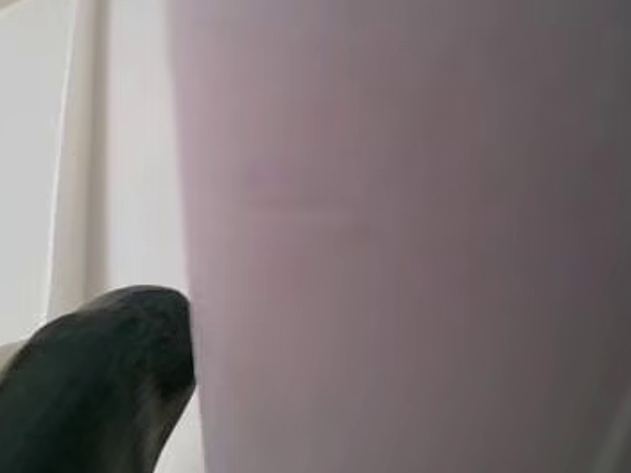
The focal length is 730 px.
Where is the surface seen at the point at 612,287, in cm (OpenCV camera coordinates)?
(2.3, 0.4, 5.4)

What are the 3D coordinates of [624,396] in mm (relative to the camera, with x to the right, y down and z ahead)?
(24, 12, 55)

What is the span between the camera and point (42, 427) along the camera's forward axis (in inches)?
2.48

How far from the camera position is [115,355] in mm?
73

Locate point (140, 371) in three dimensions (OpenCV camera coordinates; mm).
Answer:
(-17, 14, 74)

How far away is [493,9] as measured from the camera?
0.06 meters

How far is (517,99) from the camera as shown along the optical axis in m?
0.06

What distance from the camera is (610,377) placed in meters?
0.06

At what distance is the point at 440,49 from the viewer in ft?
0.23

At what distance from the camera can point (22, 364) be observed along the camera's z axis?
71 mm

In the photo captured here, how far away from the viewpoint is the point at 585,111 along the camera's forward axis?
5.4 cm

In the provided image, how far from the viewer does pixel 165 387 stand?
0.08 meters
